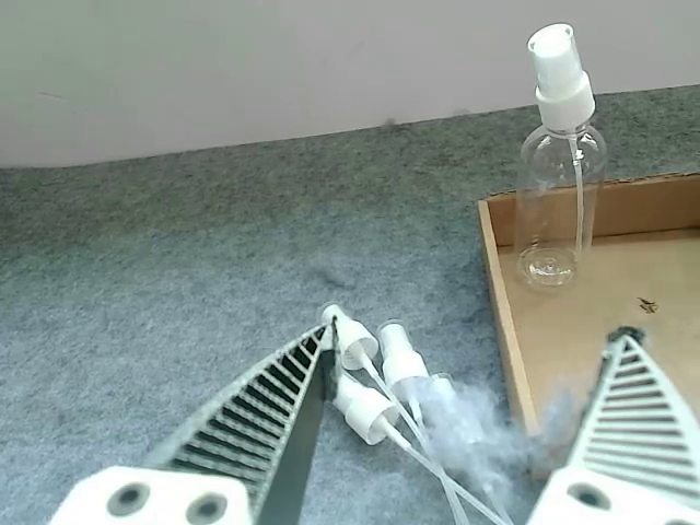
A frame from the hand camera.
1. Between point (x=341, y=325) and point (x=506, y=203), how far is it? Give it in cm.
~12.1cm.
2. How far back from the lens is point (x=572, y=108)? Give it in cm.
~21.4cm.
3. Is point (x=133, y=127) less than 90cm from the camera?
Yes.
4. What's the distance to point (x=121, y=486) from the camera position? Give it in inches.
~2.9in.
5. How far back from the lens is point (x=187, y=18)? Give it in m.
~0.394m.
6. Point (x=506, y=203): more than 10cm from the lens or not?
Yes.
